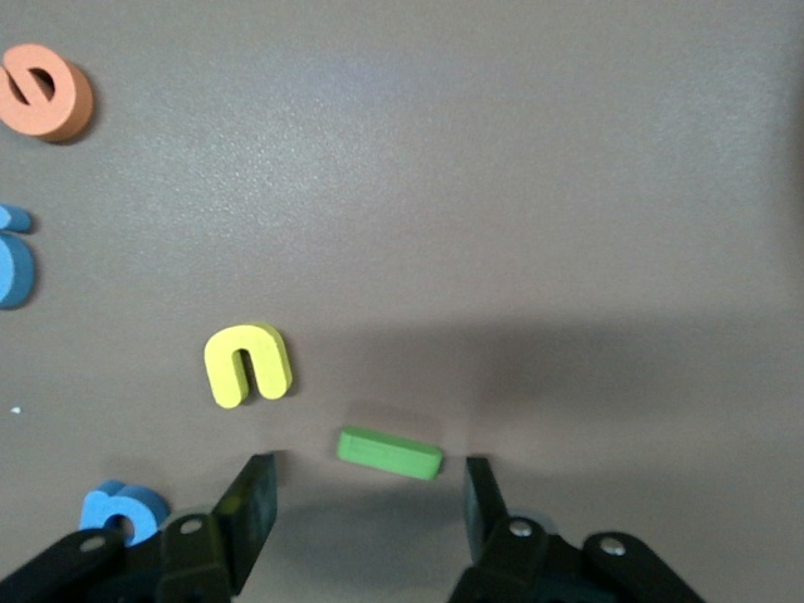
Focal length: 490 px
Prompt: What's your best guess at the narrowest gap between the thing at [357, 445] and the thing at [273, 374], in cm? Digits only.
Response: 2.1

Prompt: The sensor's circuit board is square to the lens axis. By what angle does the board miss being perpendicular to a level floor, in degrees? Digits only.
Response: 85

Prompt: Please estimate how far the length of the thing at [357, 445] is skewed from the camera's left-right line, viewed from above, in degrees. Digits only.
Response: 14

